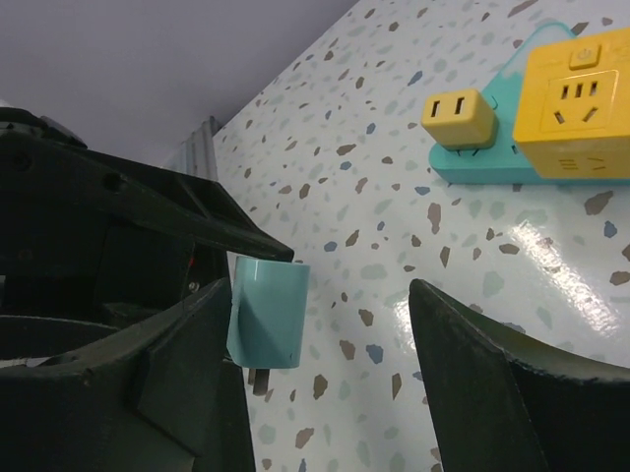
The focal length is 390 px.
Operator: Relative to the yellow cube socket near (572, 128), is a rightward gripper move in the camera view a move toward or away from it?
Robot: Toward
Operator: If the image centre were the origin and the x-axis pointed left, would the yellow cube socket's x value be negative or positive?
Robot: Negative
